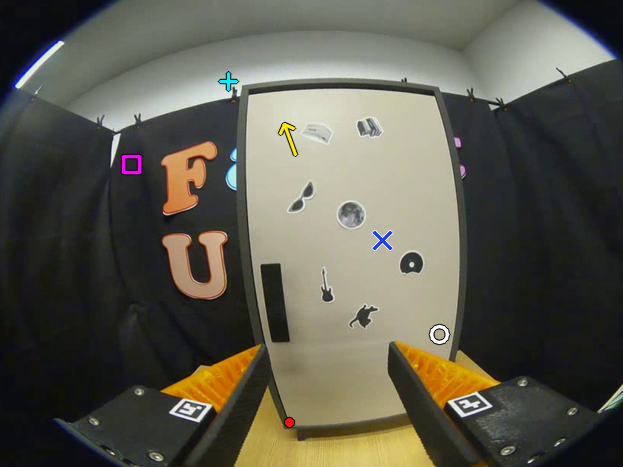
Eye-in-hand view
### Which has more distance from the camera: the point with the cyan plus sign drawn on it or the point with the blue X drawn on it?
the point with the cyan plus sign drawn on it

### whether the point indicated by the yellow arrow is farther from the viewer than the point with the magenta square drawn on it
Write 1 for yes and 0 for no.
0

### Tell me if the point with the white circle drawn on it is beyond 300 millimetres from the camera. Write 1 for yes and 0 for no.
1

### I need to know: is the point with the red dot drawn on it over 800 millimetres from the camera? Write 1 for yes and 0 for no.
0

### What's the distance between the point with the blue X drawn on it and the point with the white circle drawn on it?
242 millimetres

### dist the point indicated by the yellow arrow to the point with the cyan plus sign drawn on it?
1172 millimetres

